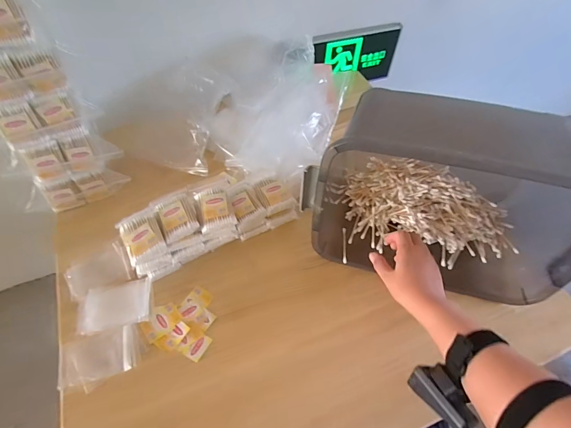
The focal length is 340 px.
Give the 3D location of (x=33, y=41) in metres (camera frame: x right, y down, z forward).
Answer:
(-0.334, -0.228, 0.455)

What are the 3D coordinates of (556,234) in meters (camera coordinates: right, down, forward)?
(0.559, 0.043, 0.710)

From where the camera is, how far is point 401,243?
497 millimetres

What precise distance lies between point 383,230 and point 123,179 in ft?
1.625

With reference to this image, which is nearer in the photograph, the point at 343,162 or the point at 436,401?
the point at 436,401

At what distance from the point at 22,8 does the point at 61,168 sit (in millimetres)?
248

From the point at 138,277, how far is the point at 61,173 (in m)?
0.235

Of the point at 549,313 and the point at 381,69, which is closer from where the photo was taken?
the point at 549,313

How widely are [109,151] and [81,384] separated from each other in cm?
38.2

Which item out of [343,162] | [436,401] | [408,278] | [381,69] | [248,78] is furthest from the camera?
[381,69]

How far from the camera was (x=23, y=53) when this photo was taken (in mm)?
459

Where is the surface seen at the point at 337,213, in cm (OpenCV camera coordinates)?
(9.5, -0.1, 62.0)

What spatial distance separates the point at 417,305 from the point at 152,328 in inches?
15.09

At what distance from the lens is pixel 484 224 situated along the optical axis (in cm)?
59.8

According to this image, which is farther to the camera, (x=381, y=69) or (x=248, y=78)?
(x=381, y=69)

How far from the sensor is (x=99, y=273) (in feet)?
1.862

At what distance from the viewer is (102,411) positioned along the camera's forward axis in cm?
44.9

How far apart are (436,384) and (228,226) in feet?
1.149

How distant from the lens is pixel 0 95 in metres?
0.481

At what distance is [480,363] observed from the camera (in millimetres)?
340

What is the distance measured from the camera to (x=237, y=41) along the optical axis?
2.360 ft

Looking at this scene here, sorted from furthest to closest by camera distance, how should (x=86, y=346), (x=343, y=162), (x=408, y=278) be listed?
(x=343, y=162), (x=86, y=346), (x=408, y=278)

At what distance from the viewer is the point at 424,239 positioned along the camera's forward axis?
0.597 metres
